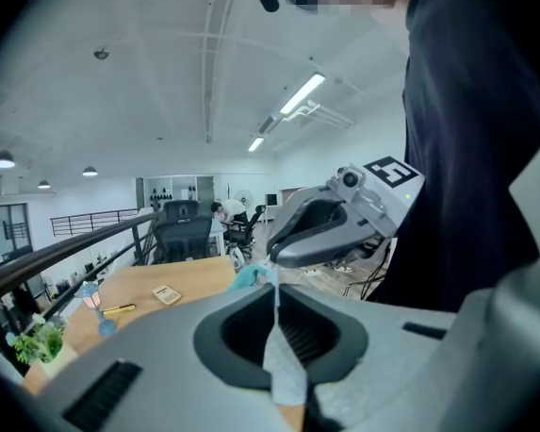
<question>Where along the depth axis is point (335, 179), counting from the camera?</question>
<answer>177 mm.</answer>
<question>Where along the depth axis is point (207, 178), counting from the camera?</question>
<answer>5184 mm.</answer>
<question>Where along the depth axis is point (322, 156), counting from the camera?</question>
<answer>3557 mm.</answer>
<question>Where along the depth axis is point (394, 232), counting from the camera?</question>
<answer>119 mm.</answer>
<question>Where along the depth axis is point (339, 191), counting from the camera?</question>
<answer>166 mm.</answer>
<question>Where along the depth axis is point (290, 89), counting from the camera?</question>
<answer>2413 mm.</answer>
